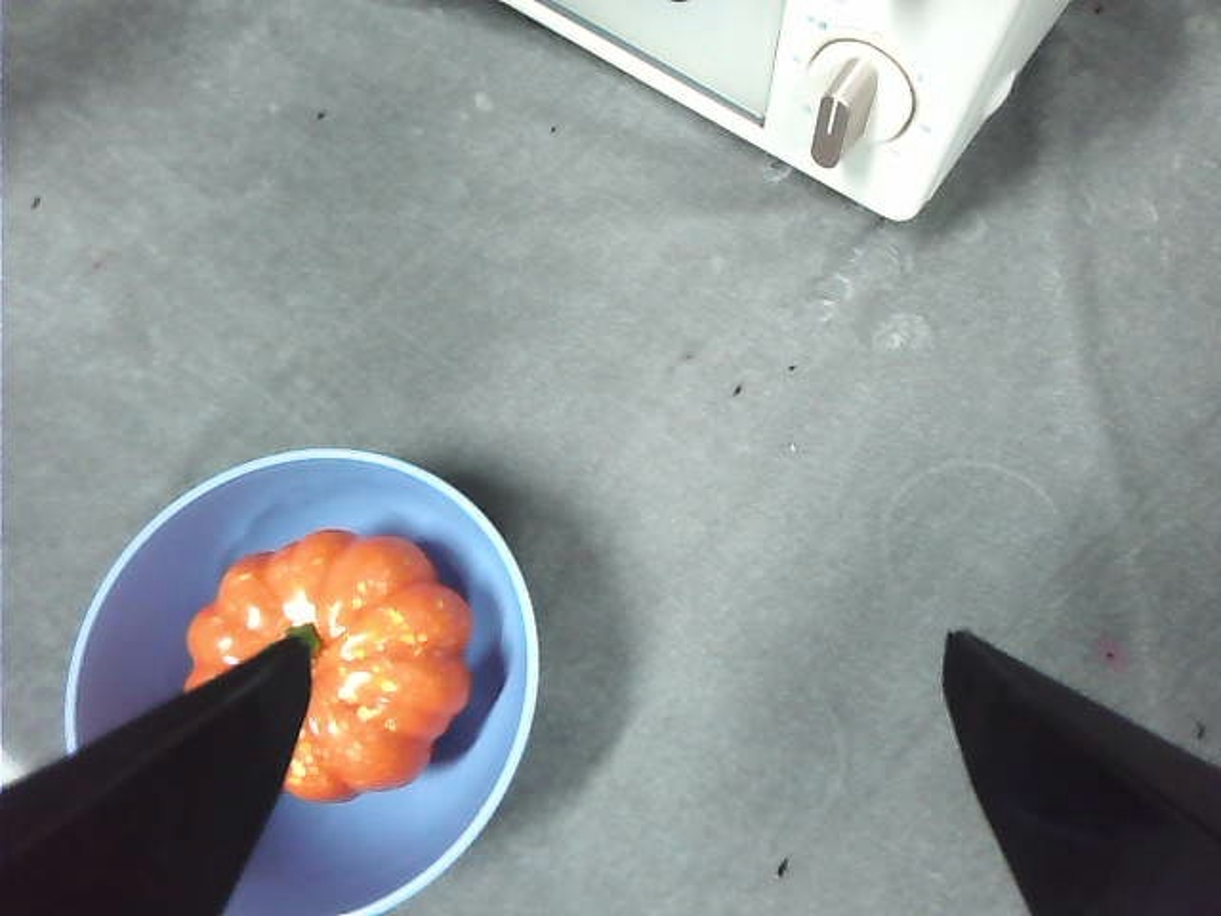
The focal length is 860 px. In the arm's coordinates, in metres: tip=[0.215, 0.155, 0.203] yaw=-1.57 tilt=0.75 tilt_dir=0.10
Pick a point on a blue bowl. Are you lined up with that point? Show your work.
Blue bowl: at (353, 857)
Spot straight below the gripper: (668, 740)
Error right in the picture: about -0.093 m
Error up in the picture: about -0.035 m
Picture right, in the arm's axes = (cos(yaw), sin(yaw)) = (cos(-1.57), sin(-1.57)) = (0.001, -1.000)
Picture up, in the arm's axes = (-sin(yaw), cos(yaw)) = (1.000, 0.001)
Move = error right * picture right + error up * picture up = -0.093 * (0.001, -1.000) + (-0.035) * (1.000, 0.001) = (-0.035, 0.093) m
Target = tip + move = (0.215, 0.155) + (-0.035, 0.093) = (0.180, 0.248) m
Length of the move = sqrt((-0.035)^2 + 0.093^2) = 0.099 m
Lined up (within 0.02 m)? 0.099 >= 0.02, so no
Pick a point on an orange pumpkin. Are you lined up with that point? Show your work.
Orange pumpkin: at (392, 678)
Spot straight below the gripper: (668, 740)
Error right in the picture: about -0.076 m
Error up in the picture: about 0.013 m
Picture right, in the arm's axes = (cos(yaw), sin(yaw)) = (cos(-1.57), sin(-1.57)) = (0.001, -1.000)
Picture up, in the arm's axes = (-sin(yaw), cos(yaw)) = (1.000, 0.001)
Move = error right * picture right + error up * picture up = -0.076 * (0.001, -1.000) + 0.013 * (1.000, 0.001) = (0.013, 0.076) m
Target = tip + move = (0.215, 0.155) + (0.013, 0.076) = (0.228, 0.231) m
Length of the move = sqrt(0.013^2 + 0.076^2) = 0.077 m
Lined up (within 0.02 m)? 0.077 >= 0.02, so no
